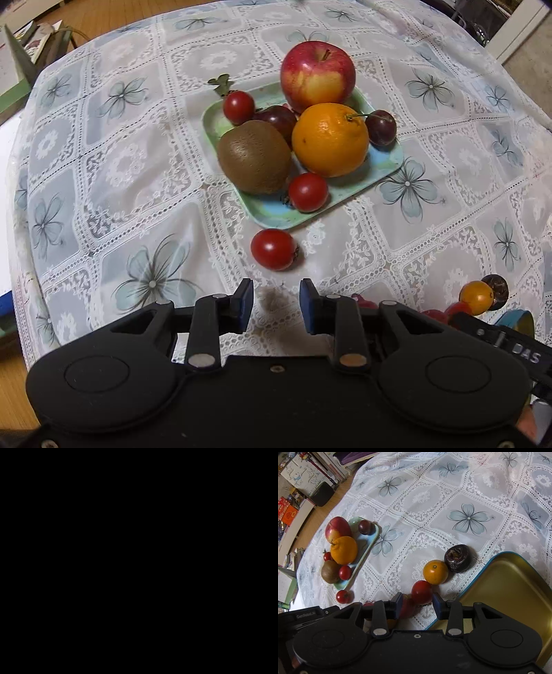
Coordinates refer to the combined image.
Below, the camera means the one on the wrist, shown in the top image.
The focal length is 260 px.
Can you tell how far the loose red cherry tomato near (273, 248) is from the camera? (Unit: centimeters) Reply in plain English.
The loose red cherry tomato near (273, 248) has a depth from the camera of 19.1 cm.
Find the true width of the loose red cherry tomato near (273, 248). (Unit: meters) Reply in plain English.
To grasp the loose red cherry tomato near (273, 248), the gripper must open about 0.035 m.
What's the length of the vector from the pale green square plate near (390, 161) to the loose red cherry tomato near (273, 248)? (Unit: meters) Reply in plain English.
As the crow flies, the pale green square plate near (390, 161) to the loose red cherry tomato near (273, 248) is 0.165 m.
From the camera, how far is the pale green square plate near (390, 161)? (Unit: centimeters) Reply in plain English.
Relative to the camera, the pale green square plate near (390, 161) sits at a depth of 25.6 cm.
